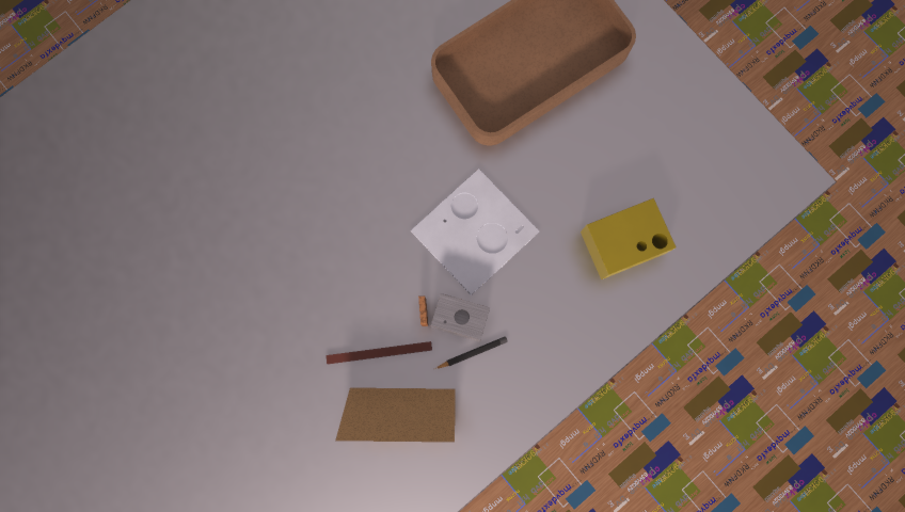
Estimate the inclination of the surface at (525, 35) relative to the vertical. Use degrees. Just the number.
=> 90
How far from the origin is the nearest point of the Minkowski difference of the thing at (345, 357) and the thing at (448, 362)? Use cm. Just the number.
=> 2
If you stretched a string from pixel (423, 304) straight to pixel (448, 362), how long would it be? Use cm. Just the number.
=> 9
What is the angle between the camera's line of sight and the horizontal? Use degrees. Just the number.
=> 81
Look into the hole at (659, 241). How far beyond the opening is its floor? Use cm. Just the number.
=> 4
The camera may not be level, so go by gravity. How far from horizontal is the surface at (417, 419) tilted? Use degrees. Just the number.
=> 61
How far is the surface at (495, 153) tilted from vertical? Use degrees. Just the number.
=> 90
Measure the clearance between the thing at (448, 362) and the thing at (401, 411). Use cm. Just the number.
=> 3
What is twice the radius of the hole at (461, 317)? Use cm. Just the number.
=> 2
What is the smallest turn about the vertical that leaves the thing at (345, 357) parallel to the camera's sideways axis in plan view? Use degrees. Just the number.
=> 8
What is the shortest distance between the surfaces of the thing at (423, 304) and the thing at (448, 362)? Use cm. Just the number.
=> 5
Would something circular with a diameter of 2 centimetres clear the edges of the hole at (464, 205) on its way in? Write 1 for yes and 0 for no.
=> 1
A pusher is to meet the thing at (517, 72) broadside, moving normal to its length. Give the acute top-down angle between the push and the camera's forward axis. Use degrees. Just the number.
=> 34
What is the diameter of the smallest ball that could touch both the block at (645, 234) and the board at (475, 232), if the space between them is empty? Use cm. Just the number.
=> 6
